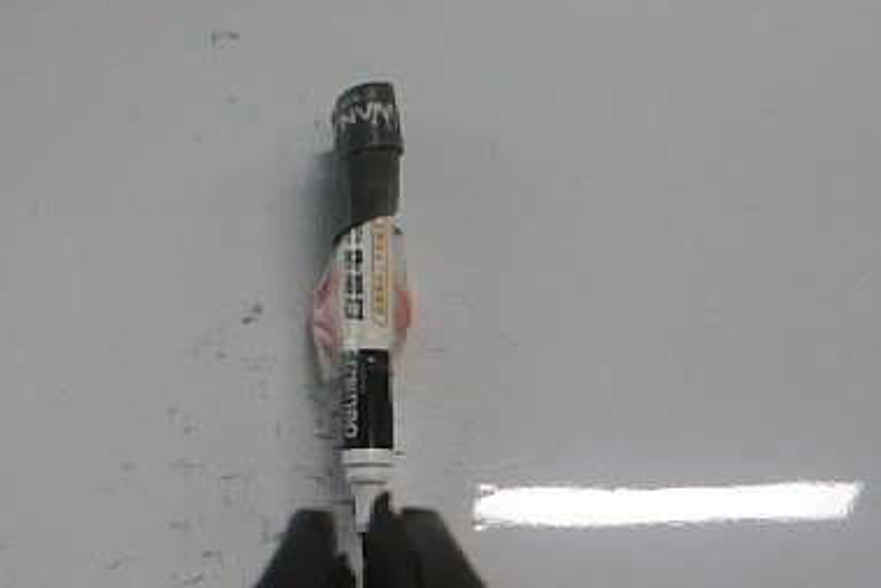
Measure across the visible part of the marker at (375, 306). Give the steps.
True size ≈ 1.7 cm
Endpoints: (343, 307), (401, 306)
Size in the image = √((401 − 343)² + (307 − 306)²) = 58 px
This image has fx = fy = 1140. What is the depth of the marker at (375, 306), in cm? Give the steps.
Distance from the camera = focal length × true size / size in the image = 1140 × 1.7 / 58 = 33.4 cm
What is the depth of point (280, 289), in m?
0.350
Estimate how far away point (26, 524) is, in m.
0.336
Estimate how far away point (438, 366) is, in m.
0.345
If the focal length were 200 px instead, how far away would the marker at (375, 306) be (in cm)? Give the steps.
Distance from the camera = focal length × true size / size in the image = 200 × 1.7 / 58 = 5.9 cm
